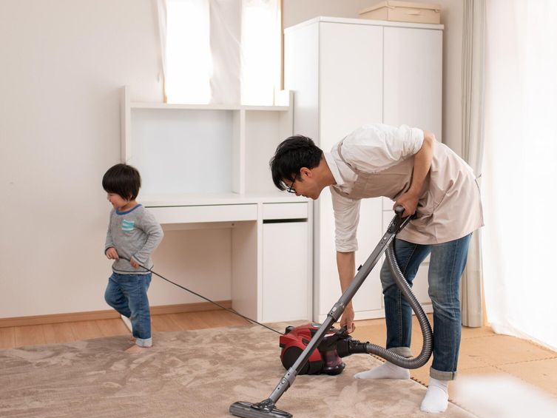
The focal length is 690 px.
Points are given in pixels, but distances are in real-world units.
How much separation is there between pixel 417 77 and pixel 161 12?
1.50 m

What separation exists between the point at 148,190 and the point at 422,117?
1.64 metres

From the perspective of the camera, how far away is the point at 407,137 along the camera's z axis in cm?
234

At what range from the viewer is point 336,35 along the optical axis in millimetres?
3753

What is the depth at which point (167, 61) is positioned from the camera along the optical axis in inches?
158

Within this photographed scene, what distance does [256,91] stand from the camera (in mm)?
4220

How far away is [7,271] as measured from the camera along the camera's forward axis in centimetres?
386

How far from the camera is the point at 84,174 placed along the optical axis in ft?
12.9

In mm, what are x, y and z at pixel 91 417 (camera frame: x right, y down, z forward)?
(-660, 737, 2484)

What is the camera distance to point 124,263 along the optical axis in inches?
131

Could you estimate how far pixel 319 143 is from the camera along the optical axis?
378cm

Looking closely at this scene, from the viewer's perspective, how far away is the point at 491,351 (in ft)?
10.9

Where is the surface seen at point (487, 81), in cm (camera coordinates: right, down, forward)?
(111, -68, 365)

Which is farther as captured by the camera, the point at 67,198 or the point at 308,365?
the point at 67,198

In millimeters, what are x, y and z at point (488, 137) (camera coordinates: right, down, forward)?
(1122, -379, 3657)

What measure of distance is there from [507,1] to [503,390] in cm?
194

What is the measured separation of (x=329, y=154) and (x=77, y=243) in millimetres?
2077

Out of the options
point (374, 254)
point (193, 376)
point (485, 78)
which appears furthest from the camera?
point (485, 78)

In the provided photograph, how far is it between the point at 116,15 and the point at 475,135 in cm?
209

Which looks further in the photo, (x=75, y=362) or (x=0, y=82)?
(x=0, y=82)

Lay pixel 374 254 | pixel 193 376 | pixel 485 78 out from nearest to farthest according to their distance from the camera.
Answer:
pixel 374 254 → pixel 193 376 → pixel 485 78

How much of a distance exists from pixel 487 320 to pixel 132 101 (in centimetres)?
231
